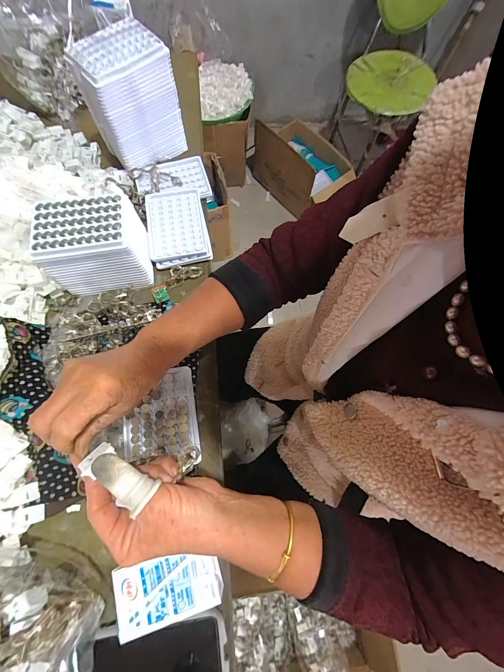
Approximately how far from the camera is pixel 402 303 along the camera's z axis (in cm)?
21.2

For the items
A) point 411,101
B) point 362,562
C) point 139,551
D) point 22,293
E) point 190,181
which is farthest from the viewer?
point 411,101

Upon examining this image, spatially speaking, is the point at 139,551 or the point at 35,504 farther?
the point at 35,504

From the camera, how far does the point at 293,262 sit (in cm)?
33.3

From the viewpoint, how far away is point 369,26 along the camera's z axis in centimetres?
112.5

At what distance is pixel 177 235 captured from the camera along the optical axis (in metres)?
0.470

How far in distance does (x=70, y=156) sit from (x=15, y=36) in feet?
0.694

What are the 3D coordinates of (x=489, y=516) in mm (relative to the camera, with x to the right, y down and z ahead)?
(151, 115, 176)

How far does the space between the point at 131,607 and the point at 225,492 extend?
0.178 metres

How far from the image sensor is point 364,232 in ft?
0.737

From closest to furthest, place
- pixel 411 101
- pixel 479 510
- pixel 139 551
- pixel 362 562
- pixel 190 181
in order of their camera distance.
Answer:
pixel 479 510, pixel 139 551, pixel 362 562, pixel 190 181, pixel 411 101

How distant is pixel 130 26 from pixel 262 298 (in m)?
0.463

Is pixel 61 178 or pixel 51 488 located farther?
pixel 61 178

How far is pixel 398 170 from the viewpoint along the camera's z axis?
215mm

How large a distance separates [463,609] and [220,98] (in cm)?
150.3

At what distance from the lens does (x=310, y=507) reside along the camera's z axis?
288 mm

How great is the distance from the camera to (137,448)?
0.362 meters

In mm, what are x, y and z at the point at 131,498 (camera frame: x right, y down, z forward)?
(-95, 128, 219)

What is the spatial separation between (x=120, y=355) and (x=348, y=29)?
5.067 feet

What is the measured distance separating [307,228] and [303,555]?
32.2cm

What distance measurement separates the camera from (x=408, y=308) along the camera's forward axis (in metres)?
0.211

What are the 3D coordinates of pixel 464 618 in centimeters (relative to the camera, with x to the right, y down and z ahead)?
(15.5, 20.7, 20.3)

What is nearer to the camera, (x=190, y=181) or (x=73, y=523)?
(x=73, y=523)
